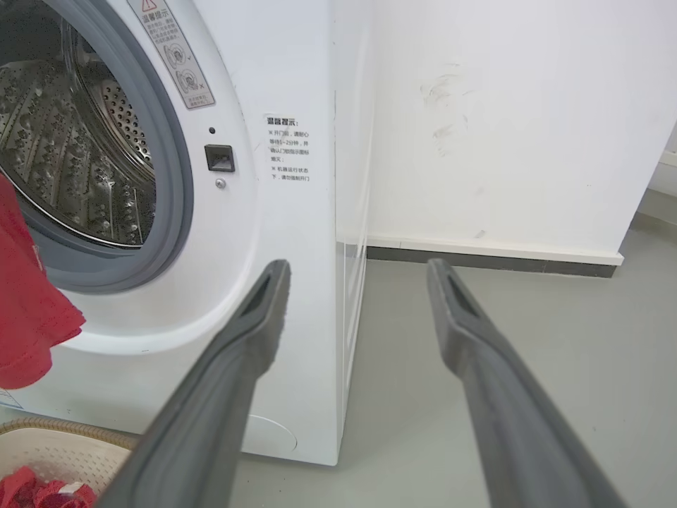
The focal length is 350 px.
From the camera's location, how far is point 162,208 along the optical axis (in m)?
0.33

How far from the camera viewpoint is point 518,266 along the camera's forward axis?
91.8cm

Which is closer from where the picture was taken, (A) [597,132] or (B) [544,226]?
(A) [597,132]

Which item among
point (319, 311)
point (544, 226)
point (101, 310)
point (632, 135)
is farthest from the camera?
point (544, 226)

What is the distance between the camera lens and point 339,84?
0.25 meters

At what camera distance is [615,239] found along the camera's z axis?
0.84 meters

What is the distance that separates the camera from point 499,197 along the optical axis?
2.749 ft

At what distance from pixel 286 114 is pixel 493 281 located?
81.0 centimetres

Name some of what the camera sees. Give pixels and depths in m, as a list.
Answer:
- dark baseboard [496,262]: 0.924 m

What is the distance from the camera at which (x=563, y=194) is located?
80.7 centimetres

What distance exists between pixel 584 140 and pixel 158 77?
0.84 meters

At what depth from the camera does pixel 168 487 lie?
0.06 meters

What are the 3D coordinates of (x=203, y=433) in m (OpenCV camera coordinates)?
(-0.025, 0.033, 0.064)

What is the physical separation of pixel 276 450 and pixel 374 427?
169mm

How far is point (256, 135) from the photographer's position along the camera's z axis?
0.26 m

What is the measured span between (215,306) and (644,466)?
0.67 m

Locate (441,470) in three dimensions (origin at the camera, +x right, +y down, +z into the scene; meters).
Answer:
(0.156, 0.328, 0.518)

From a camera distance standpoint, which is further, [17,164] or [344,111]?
[17,164]
